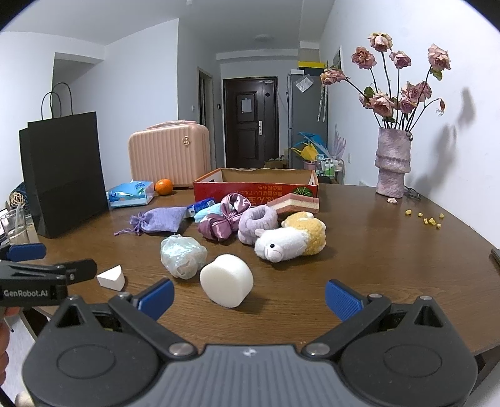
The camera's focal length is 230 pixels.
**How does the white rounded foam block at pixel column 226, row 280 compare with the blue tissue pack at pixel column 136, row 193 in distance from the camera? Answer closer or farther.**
Closer.

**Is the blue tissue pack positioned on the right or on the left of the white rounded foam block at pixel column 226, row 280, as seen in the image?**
Left.

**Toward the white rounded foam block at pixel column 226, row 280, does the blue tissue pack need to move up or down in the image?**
Down.

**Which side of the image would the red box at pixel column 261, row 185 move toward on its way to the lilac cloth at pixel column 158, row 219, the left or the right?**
Left.

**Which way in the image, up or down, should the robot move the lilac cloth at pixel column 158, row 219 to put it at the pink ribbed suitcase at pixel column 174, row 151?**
Up.

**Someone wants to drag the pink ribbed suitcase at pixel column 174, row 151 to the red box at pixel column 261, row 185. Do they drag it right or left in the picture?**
Right.

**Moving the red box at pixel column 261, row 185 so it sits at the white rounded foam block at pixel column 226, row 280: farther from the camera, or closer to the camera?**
Closer.

